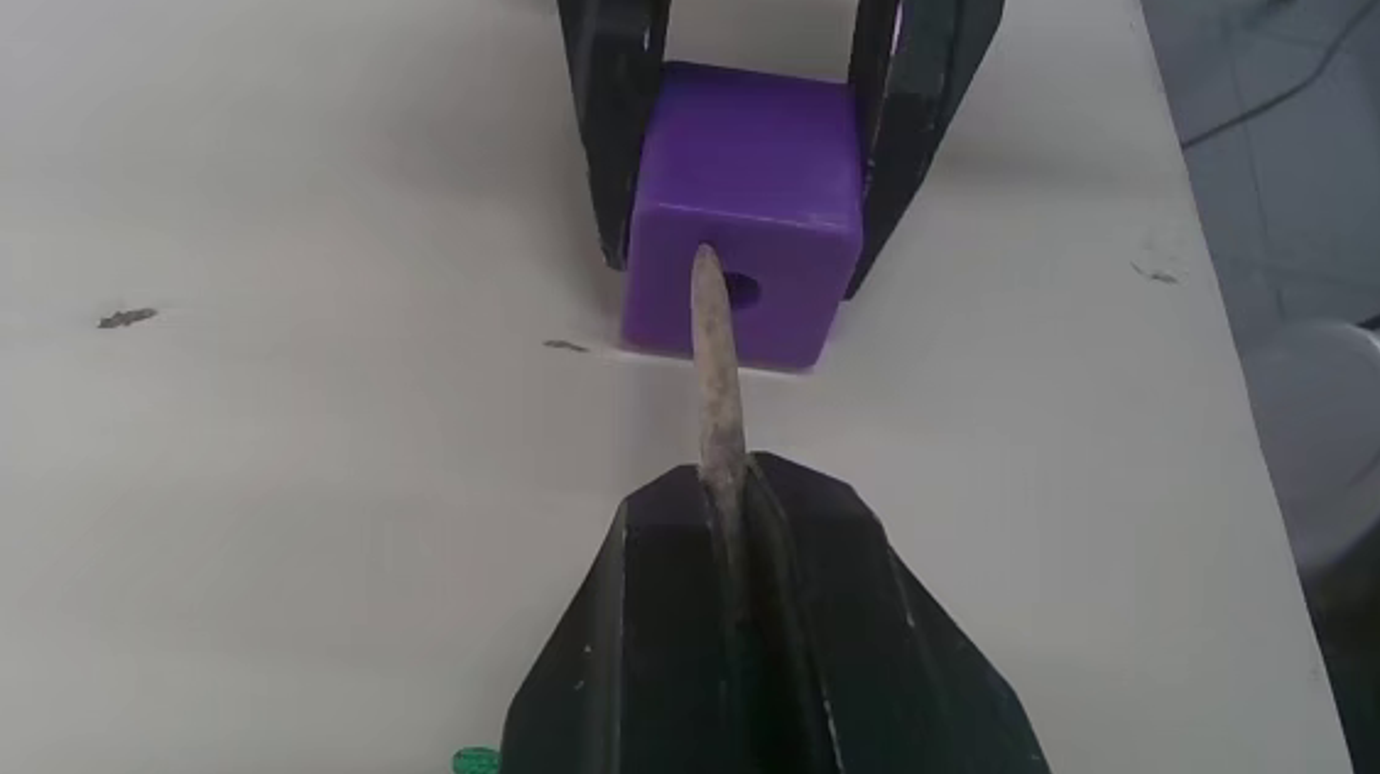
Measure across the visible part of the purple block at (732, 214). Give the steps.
Real span ≈ 2.8 cm
Endpoints: (636, 202), (860, 232)
Apparent span = √((860 - 636)² + (232 - 202)²) = 226 px
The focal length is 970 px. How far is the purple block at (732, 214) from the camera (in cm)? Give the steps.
Depth = focal length × real span / apparent span = 970 × 2.8 / 226 = 12.0 cm
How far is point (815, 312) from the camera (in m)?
0.129
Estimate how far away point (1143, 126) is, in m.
0.176
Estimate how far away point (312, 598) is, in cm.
11.6
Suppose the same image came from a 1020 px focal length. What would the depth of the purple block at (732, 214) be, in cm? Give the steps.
Depth = focal length × real span / apparent span = 1020 × 2.8 / 226 = 12.6 cm
